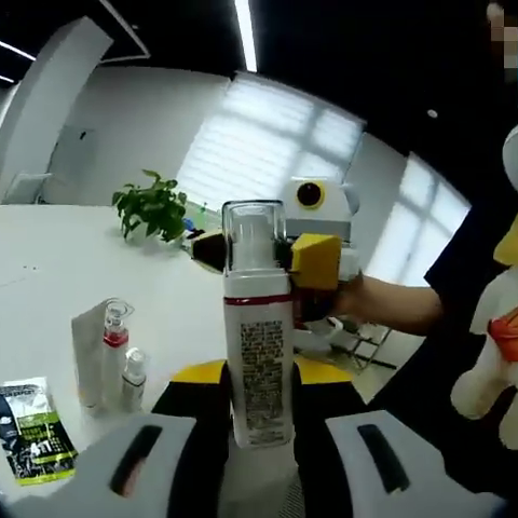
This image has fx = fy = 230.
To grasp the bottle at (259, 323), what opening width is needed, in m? 0.029 m.
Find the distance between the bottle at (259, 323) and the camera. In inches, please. 3.6 in.
